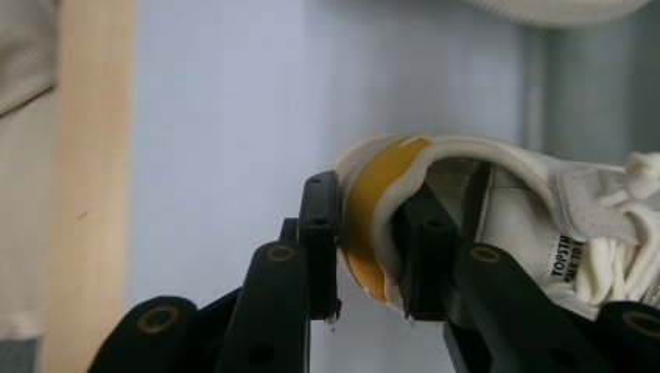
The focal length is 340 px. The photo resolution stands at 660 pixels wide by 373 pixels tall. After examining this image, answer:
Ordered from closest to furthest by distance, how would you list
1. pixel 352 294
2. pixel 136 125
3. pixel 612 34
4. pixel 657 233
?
pixel 657 233, pixel 136 125, pixel 352 294, pixel 612 34

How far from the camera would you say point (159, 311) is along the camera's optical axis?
6.0 centimetres

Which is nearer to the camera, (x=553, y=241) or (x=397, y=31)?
(x=553, y=241)

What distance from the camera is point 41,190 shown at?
0.726 ft

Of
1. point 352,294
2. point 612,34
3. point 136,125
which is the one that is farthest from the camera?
point 612,34

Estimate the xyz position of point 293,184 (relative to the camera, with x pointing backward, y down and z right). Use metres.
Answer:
(-0.182, -0.001, -0.019)

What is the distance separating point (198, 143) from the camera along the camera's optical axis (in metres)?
0.17

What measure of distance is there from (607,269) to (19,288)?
33.8cm

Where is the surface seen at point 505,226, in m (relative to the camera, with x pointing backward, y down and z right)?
(-0.125, 0.015, 0.065)

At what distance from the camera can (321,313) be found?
80 millimetres

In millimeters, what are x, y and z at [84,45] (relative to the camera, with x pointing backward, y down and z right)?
(-181, -76, -132)

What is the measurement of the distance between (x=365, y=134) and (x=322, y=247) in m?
0.12

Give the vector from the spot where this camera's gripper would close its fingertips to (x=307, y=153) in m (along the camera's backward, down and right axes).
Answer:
(-0.070, -0.024, -0.021)

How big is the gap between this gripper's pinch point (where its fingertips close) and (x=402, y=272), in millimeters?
31

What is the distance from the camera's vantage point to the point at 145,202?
0.557 feet

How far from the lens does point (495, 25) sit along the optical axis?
0.20 metres

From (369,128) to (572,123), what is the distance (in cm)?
13.1

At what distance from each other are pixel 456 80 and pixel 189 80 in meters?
0.15

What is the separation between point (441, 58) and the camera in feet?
0.64

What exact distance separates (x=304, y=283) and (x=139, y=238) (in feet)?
0.46

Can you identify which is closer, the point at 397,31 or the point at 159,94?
the point at 159,94

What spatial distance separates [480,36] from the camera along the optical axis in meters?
0.20

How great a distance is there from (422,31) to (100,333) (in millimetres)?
245

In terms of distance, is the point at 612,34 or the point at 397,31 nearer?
the point at 397,31

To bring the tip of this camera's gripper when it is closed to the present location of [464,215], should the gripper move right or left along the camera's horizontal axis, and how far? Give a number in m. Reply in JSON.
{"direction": "right", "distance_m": 0.047}

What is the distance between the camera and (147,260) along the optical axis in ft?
0.56

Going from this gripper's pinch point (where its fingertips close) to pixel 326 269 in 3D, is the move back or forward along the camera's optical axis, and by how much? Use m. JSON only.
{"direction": "back", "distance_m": 0.034}
